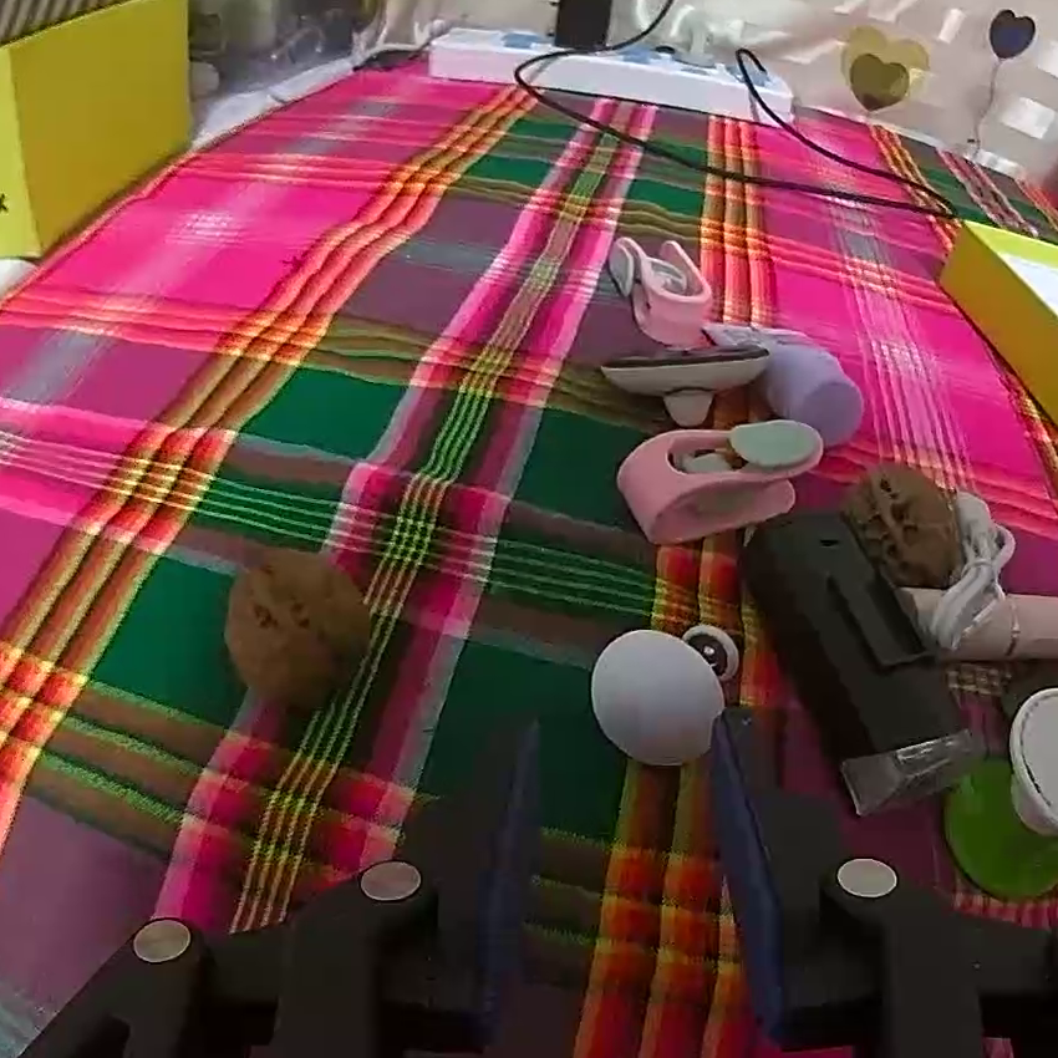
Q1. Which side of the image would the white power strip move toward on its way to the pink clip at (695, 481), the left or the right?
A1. right

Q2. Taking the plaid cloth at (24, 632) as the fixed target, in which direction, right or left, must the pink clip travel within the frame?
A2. left

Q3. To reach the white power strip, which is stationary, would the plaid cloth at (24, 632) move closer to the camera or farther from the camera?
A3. farther

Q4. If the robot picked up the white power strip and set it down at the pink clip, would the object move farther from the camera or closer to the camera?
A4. closer

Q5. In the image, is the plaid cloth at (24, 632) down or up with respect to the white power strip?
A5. down

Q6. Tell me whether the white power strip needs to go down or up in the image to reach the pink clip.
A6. down

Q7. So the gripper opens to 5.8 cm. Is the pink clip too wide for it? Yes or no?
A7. no

